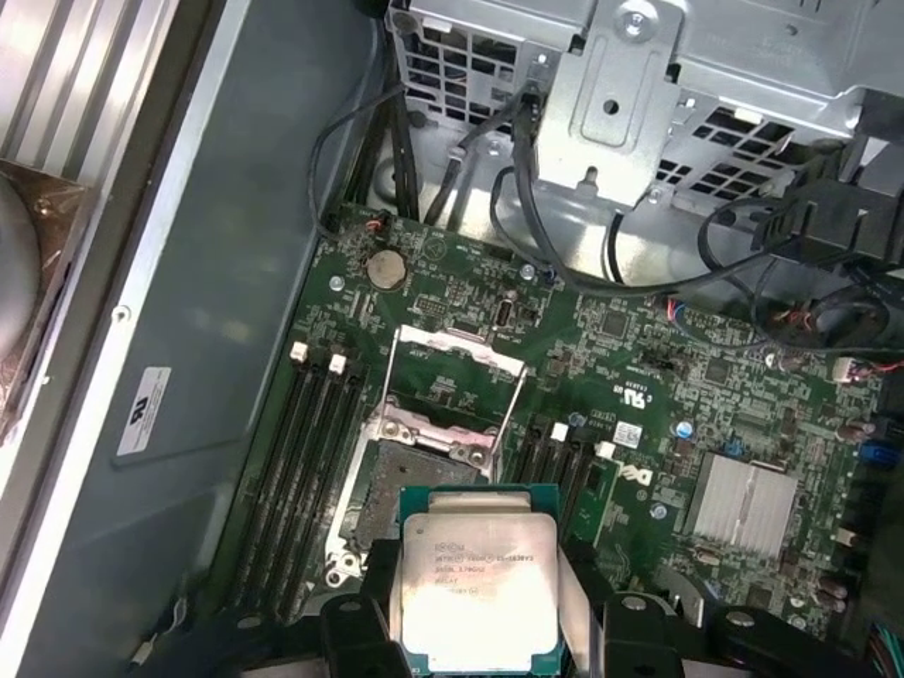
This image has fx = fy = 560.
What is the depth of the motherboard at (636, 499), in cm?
28.8
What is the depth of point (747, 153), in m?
0.252
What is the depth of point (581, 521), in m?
0.282
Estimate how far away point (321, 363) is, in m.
0.281
